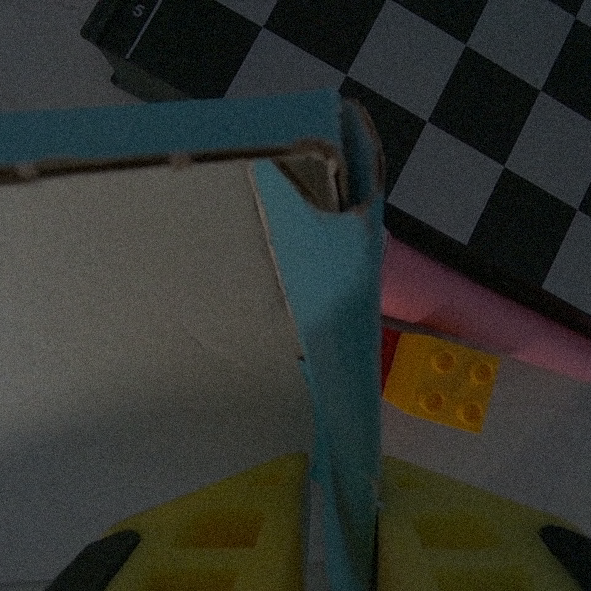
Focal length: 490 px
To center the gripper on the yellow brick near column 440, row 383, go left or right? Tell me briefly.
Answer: right
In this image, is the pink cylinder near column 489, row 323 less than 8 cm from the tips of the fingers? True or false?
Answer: False
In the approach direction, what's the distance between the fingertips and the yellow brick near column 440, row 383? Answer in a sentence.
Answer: I'd say 8.6 cm.
